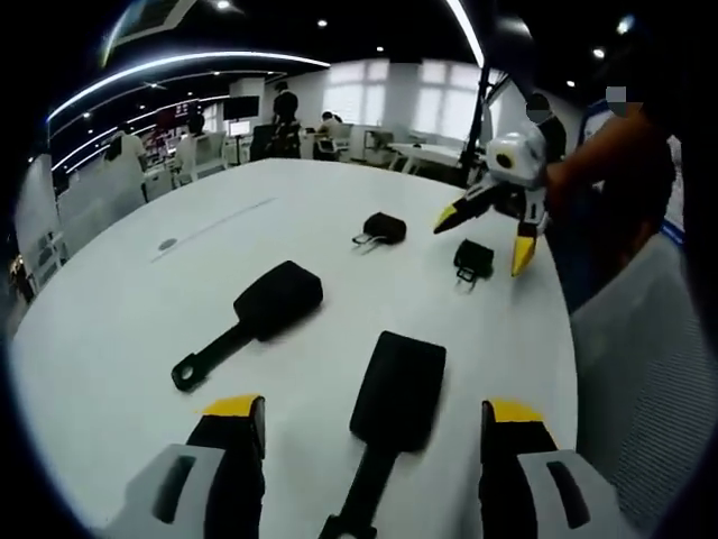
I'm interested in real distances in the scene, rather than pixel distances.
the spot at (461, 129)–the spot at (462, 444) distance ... 4.031 m
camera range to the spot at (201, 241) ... 0.305 m
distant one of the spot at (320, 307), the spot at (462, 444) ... the spot at (320, 307)
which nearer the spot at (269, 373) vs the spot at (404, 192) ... the spot at (269, 373)
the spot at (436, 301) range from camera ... 0.237 m
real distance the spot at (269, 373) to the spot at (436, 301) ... 0.171 m
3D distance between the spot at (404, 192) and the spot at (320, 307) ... 0.413 m
